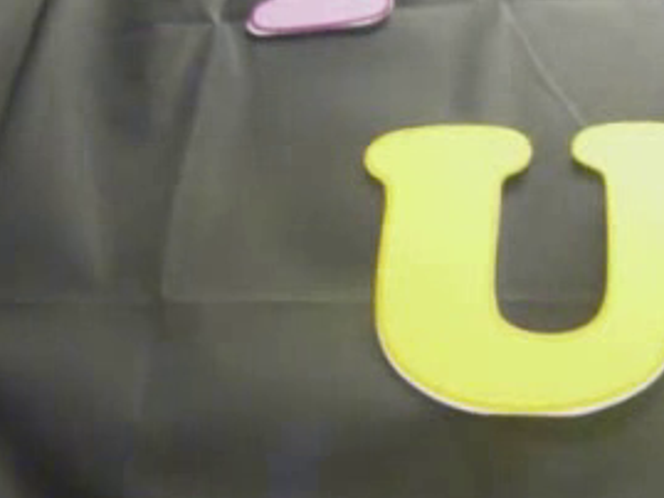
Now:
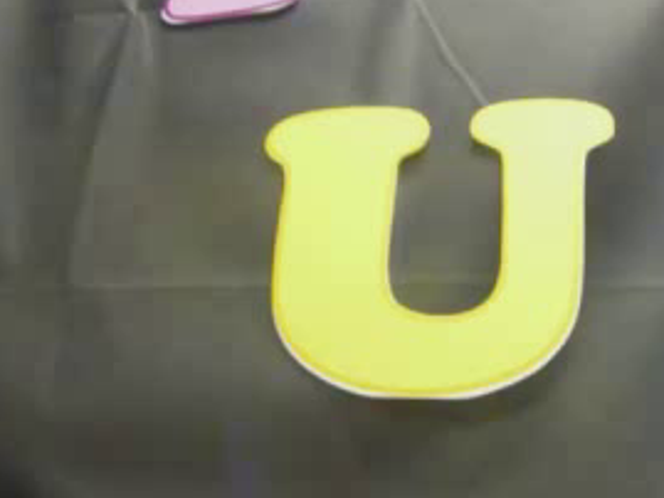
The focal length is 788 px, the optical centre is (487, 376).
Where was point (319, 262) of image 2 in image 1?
[424, 279]
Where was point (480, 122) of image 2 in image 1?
[581, 143]
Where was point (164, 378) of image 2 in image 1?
[263, 392]
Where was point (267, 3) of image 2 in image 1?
[357, 18]
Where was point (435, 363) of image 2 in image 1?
[543, 381]
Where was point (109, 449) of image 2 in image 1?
[204, 463]
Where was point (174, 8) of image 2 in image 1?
[260, 19]
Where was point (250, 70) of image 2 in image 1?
[342, 84]
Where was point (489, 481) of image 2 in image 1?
[595, 496]
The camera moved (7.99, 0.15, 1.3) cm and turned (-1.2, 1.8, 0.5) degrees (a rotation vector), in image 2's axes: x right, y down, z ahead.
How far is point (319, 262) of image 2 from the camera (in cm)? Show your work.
Match in image 1: (424, 279)
Lens distortion: too large to triangulate
Estimated depth ~ 78.4 cm
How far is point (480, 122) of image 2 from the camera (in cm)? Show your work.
Match in image 1: (581, 143)
Lens distortion: too large to triangulate
Estimated depth ~ 79.2 cm
